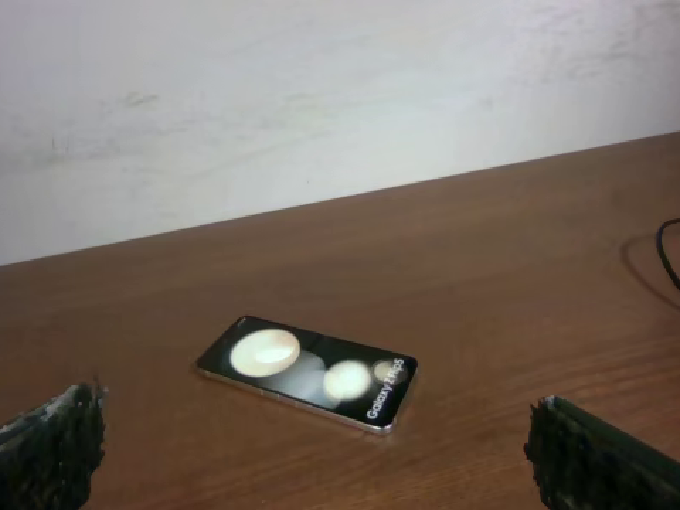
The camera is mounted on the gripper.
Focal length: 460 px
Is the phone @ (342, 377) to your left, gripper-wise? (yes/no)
No
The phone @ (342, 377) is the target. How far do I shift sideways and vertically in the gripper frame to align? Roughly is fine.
Shift 1 centimeter right and 16 centimeters down.
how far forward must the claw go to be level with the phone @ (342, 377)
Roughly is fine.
19 centimeters more.
